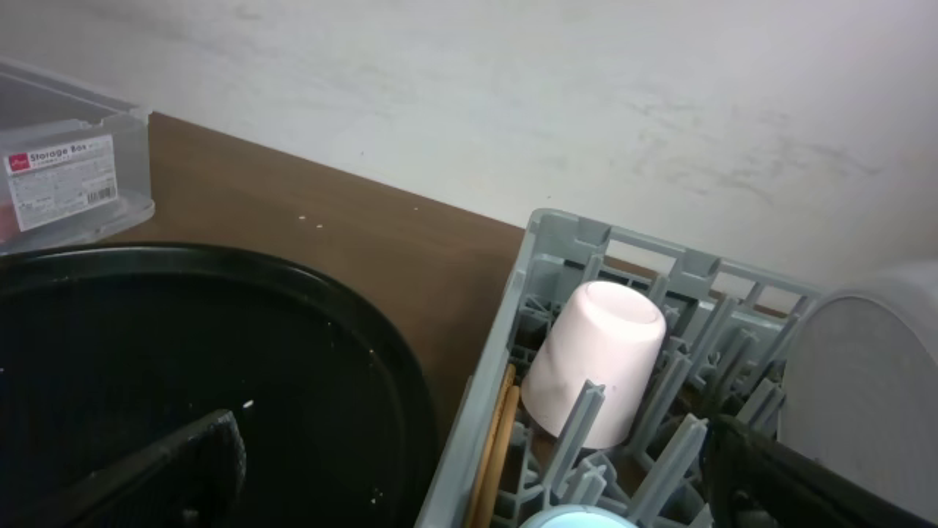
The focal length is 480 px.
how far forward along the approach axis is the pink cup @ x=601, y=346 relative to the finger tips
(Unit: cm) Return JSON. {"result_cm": 15.3}
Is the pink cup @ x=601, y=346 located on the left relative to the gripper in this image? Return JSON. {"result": false}
